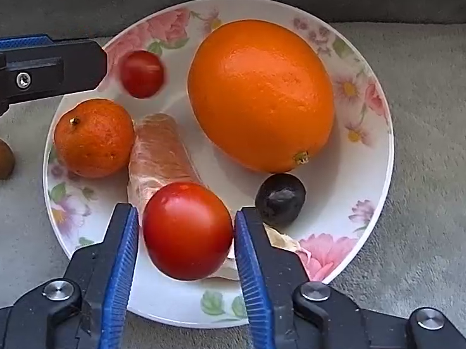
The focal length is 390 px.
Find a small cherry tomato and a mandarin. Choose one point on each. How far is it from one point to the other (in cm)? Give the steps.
Small cherry tomato: at (142, 73), depth ~ 19.8 cm
Mandarin: at (94, 138), depth ~ 17.9 cm
Difference in the image plane ~ 3.8 cm
Depth difference = 19.8 - 17.9 = 1.9 cm
Straight-line distance = sqrt(difference in the image plane**2 + depth difference**2) = sqrt(3.8**2 + 1.9**2) = 4.2 cm
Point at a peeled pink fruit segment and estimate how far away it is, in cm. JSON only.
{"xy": [161, 155], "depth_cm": 19.7}
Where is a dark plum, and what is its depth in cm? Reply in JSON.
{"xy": [280, 197], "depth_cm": 16.8}
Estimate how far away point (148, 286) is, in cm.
16.6
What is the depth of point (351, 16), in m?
0.23
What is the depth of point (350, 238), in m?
0.15
